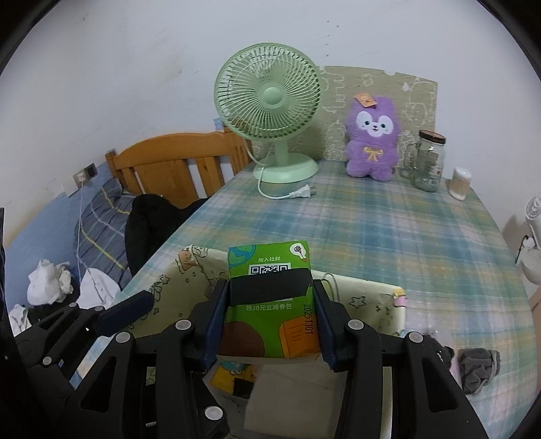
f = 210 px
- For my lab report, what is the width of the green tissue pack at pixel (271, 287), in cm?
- 4.3 cm
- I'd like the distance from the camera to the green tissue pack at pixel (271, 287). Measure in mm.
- 108 mm
